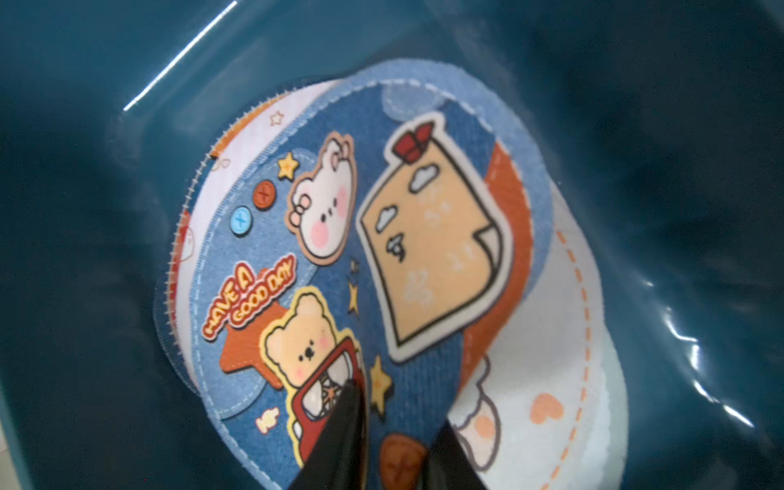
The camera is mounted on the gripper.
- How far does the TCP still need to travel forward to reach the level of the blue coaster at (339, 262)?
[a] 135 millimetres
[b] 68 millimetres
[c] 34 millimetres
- [c] 34 millimetres
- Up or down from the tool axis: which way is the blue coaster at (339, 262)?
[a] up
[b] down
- [a] up
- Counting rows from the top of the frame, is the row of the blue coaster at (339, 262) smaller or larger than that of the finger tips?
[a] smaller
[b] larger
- [a] smaller
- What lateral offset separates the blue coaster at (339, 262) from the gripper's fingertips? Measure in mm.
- left by 20 millimetres
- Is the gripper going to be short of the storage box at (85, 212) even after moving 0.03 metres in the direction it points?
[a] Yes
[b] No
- [a] Yes
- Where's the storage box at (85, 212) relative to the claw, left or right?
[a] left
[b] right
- [a] left
